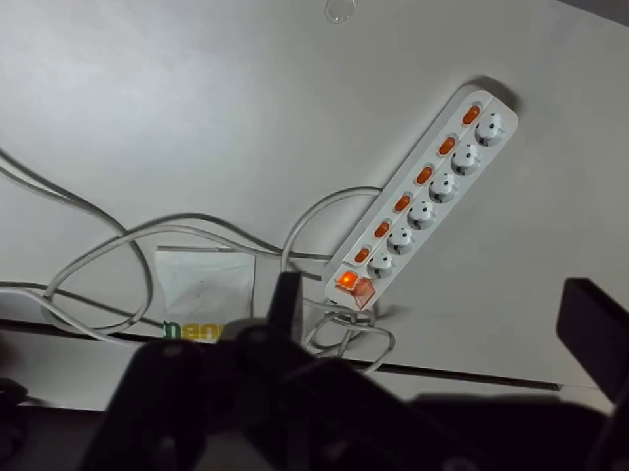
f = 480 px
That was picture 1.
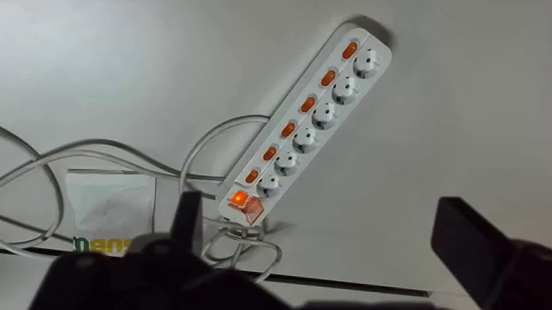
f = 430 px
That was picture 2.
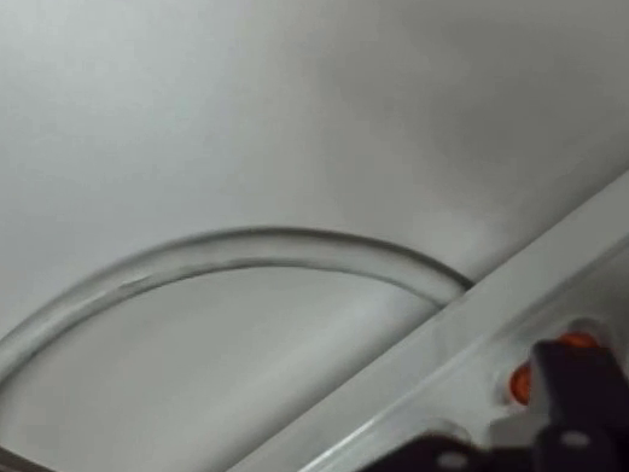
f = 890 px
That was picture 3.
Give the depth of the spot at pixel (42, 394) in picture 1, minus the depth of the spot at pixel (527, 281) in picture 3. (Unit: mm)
541 mm
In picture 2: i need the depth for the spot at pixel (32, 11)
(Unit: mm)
473 mm
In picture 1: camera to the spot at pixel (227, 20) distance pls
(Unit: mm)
489 mm
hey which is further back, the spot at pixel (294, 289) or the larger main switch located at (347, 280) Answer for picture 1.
The larger main switch located at (347, 280)
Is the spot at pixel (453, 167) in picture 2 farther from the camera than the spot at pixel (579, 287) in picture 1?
Yes
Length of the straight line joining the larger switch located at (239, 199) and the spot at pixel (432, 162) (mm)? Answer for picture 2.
331 mm
